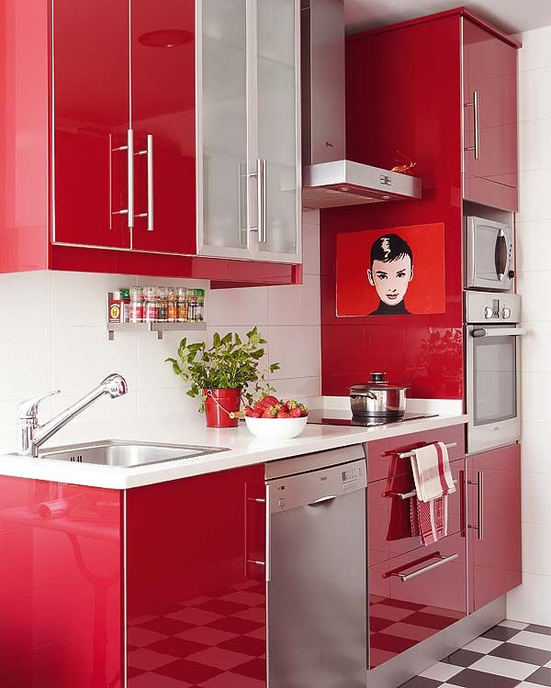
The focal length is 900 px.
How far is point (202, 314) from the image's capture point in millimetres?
3225

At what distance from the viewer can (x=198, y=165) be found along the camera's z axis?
8.87 ft

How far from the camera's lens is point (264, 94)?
9.81 ft

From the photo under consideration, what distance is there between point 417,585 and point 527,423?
41.6 inches

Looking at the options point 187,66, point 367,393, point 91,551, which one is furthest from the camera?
point 367,393

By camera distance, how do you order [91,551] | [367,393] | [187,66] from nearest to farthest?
[91,551], [187,66], [367,393]

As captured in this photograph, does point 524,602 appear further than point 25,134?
Yes

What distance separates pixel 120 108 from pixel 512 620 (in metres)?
2.84

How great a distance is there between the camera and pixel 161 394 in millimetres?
3174

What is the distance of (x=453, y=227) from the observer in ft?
11.8

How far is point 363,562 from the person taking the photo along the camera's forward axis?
297 cm

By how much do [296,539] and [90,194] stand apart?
45.8 inches

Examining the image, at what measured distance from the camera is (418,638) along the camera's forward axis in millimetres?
3270

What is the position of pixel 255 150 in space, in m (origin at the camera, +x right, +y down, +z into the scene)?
(-0.06, -0.63, 2.94)

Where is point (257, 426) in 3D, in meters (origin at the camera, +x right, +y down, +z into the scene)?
(-0.06, 0.26, 2.81)

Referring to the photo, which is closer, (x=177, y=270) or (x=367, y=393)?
(x=177, y=270)

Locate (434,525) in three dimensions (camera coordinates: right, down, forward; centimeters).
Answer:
(58, 66, 326)

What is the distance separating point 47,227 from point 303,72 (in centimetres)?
138

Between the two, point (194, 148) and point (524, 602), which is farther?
point (524, 602)

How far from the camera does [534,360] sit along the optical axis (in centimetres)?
392

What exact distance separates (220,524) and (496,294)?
1.89 meters

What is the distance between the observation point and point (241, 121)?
2883 mm

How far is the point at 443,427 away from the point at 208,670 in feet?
4.73
